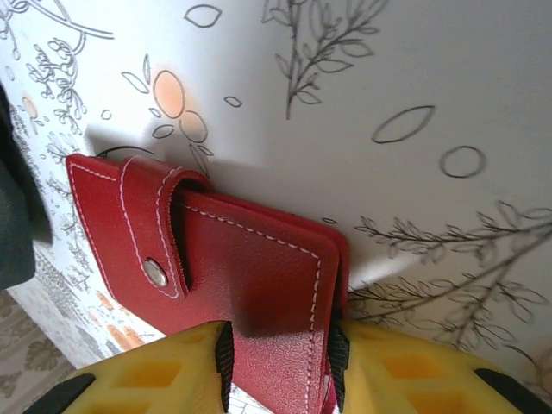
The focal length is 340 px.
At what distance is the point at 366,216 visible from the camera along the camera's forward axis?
0.231 feet

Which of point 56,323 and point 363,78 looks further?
point 56,323

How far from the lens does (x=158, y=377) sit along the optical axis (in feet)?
0.222

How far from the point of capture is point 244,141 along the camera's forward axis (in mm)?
79

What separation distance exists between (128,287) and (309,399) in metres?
0.083

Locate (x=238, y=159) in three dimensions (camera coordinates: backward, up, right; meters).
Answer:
(-0.083, 0.012, -0.010)

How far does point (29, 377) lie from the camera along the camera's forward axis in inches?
26.20

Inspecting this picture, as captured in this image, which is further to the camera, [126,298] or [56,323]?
[56,323]

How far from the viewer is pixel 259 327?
95 mm

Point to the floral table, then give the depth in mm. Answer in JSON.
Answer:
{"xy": [414, 78], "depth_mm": 51}

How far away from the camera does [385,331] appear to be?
79 millimetres

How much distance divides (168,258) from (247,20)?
0.065m

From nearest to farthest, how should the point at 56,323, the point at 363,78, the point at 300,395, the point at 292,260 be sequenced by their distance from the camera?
the point at 363,78 < the point at 292,260 < the point at 300,395 < the point at 56,323

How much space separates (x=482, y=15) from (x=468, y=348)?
0.065 meters

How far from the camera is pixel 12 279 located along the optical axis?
215 mm

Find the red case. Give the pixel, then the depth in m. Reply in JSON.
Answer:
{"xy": [250, 268], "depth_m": 0.086}

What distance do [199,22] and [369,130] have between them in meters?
0.042

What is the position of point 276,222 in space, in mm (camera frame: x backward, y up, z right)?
(-77, -3, 0)

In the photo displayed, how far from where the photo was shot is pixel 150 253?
3.98 inches
